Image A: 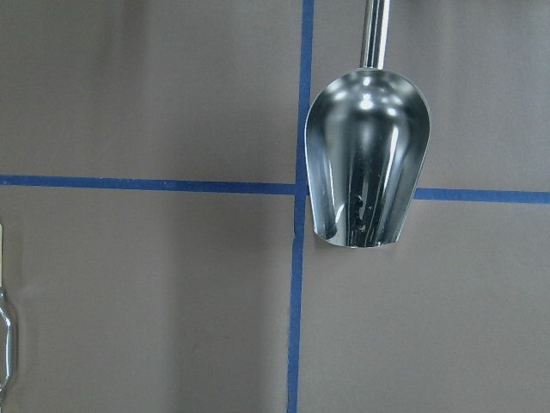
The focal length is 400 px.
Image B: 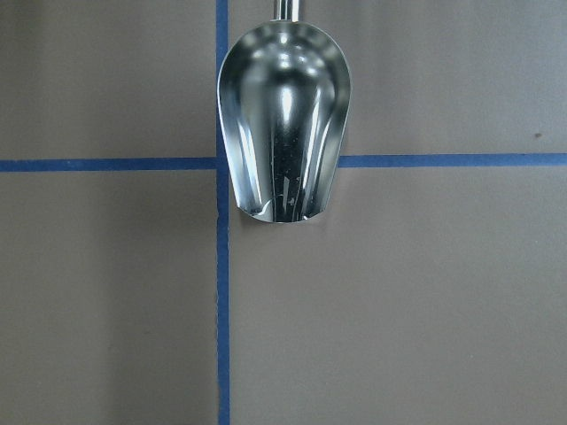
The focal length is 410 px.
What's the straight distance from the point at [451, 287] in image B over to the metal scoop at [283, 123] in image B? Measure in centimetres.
18.9 centimeters
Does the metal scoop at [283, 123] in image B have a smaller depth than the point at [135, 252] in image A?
yes
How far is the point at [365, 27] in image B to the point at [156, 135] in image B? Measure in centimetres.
19.3 centimeters
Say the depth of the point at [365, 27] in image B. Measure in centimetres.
33.6 centimeters
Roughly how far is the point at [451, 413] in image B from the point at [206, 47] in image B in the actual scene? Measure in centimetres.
36.1 centimeters
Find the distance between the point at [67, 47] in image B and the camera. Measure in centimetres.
33.8 centimeters
